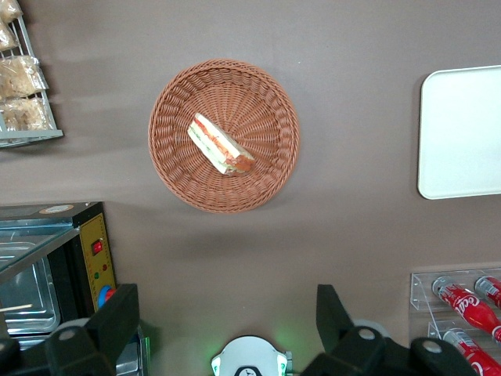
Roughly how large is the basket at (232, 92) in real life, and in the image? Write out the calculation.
True size ≈ 29.2 cm
Edge pixels: (224, 59), (224, 212)
Apparent size = 212 - 59 = 153 px
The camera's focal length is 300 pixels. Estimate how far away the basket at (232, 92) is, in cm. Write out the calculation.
Depth = focal length × true size / apparent size = 300 × 29.2 / 153 = 57.3 cm
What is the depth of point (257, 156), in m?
0.634
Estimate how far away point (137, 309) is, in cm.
15.1
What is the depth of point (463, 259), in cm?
69.8
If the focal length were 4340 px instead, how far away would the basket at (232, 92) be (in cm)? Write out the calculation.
Depth = focal length × true size / apparent size = 4340 × 29.2 / 153 = 828.3 cm
